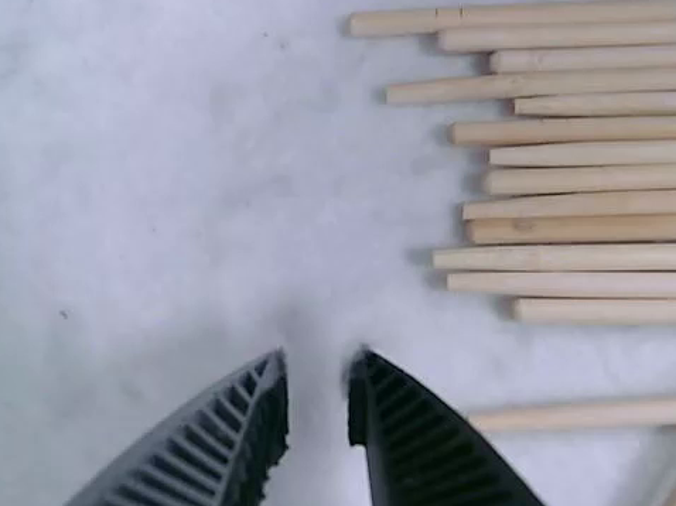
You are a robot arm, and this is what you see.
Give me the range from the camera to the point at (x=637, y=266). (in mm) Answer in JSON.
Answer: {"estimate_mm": 130}
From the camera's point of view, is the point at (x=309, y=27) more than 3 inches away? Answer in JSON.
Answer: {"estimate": true}
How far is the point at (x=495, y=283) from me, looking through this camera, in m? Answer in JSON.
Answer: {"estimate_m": 0.130}
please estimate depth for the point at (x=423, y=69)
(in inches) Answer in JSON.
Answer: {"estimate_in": 5.4}
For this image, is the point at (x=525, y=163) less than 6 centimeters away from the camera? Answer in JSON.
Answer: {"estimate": false}
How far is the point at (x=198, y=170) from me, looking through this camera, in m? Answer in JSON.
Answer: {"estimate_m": 0.136}
